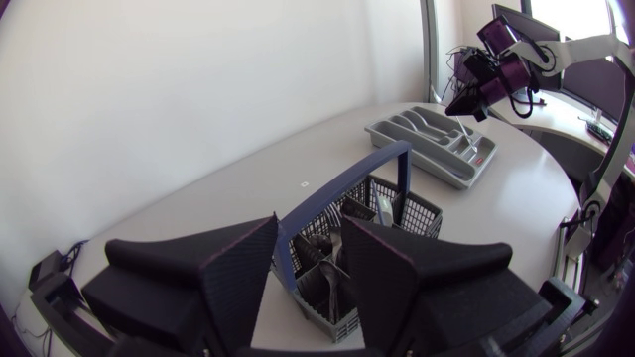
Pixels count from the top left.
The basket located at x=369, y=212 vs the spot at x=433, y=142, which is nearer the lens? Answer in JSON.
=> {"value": "basket located at x=369, y=212"}
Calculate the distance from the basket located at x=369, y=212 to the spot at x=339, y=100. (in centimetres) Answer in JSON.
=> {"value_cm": 68.8}
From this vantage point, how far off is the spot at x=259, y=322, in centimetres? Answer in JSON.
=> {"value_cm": 28.3}
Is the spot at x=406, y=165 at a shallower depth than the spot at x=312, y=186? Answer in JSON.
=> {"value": true}
